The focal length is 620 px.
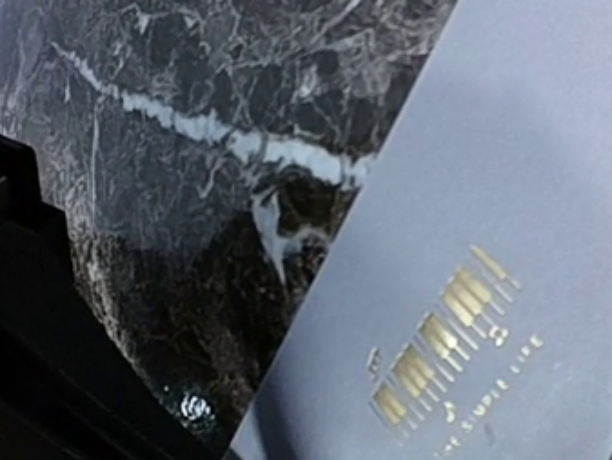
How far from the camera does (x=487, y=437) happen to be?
0.08m

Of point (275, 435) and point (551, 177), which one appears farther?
point (275, 435)

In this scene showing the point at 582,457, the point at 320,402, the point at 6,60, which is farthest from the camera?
the point at 6,60

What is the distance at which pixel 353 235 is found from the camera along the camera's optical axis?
4.15 inches

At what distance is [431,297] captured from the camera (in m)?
0.09

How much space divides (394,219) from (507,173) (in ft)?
0.07

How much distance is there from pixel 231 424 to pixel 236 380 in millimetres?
11

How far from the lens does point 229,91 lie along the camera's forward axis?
0.458 feet

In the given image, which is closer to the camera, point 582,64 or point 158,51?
point 582,64

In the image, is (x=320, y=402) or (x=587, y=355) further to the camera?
(x=320, y=402)

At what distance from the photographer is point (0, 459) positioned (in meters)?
0.09

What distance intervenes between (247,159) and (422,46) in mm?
49

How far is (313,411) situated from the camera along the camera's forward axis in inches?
4.30

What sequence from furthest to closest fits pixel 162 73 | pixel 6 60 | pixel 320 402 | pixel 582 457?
pixel 6 60, pixel 162 73, pixel 320 402, pixel 582 457

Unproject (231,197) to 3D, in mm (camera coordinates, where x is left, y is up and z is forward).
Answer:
(16, 7, 136)

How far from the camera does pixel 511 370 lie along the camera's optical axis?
79 mm

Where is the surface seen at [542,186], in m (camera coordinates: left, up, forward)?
(-0.031, 0.006, 0.077)

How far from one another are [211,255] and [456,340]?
7.0 centimetres

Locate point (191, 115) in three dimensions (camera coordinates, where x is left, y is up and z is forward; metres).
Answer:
(0.029, 0.029, 0.152)

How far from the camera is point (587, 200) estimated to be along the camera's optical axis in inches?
2.84

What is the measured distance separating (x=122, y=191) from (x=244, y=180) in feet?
0.21

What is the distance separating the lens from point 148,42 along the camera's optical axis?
17.7cm

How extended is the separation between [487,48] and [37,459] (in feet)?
0.31
